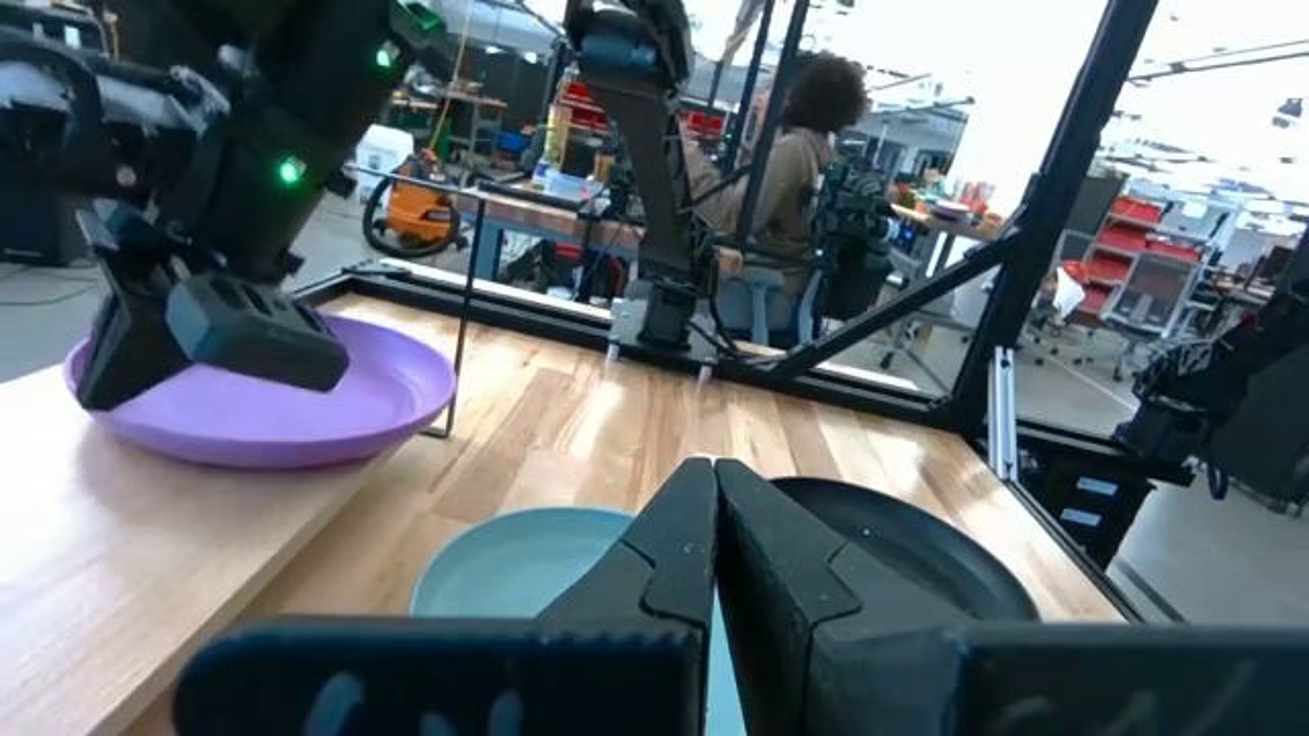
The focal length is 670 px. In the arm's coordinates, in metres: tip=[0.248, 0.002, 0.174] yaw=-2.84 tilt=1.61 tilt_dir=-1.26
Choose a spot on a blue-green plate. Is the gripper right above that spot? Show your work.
Blue-green plate: at (512, 583)
Going straight down, the gripper lands: below the picture
Error right in the picture ≈ -0.055 m
Error up in the picture ≈ 0.219 m
Picture right, in the arm's axes = (cos(yaw), sin(yaw)) = (cos(-2.84), sin(-2.84)) = (-0.955, -0.297)
Picture up, in the arm's axes = (-sin(yaw), cos(yaw)) = (0.297, -0.955)
Move = error right × picture right + error up × picture up = -0.055 × (-0.955, -0.297) + 0.219 × (0.297, -0.955) = (0.118, -0.193) m
New position = tip + move = (0.248, 0.002) + (0.118, -0.193) = (0.366, -0.191) m
Distance to move = √(0.118² + (-0.193)²) = 0.226 m
Lined up (within 0.02 m)? 0.226 ≥ 0.02, so no
